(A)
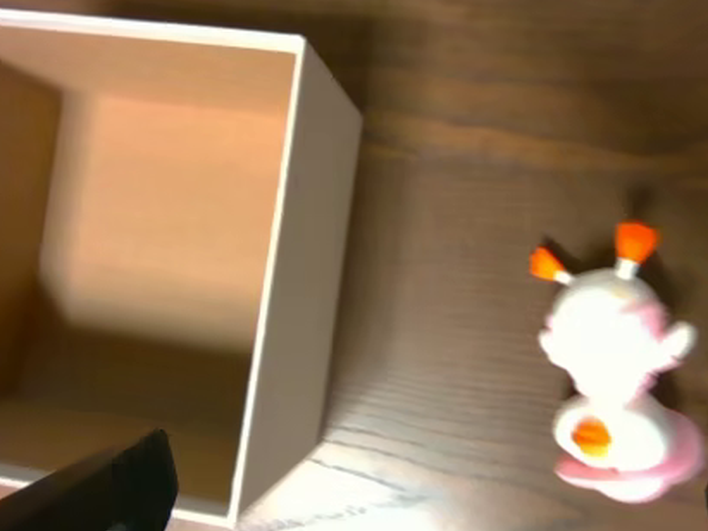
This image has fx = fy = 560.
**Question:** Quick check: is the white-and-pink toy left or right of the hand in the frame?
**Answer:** Right.

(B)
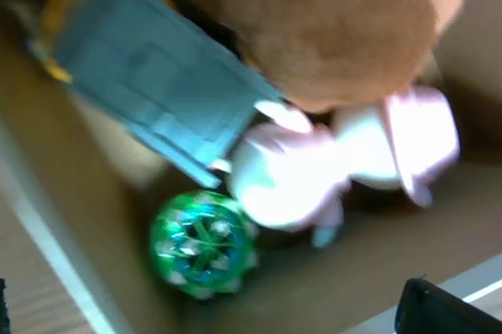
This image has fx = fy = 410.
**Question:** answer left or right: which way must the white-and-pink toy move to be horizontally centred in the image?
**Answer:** Left.

